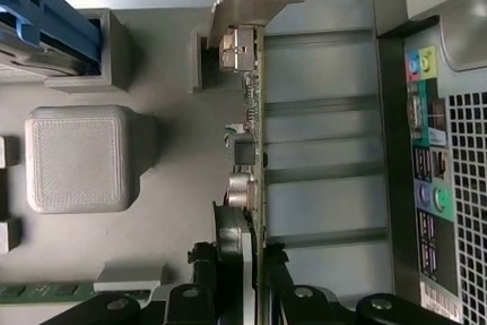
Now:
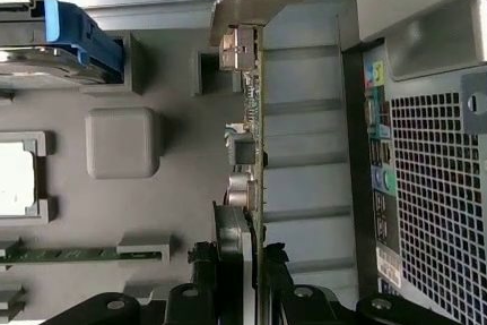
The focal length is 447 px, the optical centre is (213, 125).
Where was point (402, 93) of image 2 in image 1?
[465, 87]
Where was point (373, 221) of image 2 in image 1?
[416, 248]
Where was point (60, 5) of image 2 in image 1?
out of view
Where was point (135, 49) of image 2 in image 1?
[117, 33]
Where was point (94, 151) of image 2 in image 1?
[36, 172]
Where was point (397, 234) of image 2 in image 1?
[453, 270]
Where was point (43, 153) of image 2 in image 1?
[2, 164]
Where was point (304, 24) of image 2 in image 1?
[329, 3]
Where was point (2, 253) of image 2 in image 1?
out of view
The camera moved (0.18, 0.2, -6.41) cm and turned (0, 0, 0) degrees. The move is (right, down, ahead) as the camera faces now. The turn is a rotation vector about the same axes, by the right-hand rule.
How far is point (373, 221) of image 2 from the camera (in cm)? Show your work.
Match in image 1: (416, 248)
Lens distortion: small
Corrected for the turn = (416, 248) rotated by (0, 0, 0) degrees = (416, 248)
Disparity in x = 416 - 373 = 43 px
Pixels from centre = 416 - 213 = 203 px
Depth = (focal length * move right - pixels from centre * move ahead) / disparity = (447 * 0.18 - 203 * (-6.41)) / 43 = (80.46 - (-1301.23)) / 43 = 1381.69 / 43 = 32.1 cm
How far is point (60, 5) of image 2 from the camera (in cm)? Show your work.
Match in image 1: out of view, so can't triangulate
Depth by eye: about 16.3 cm
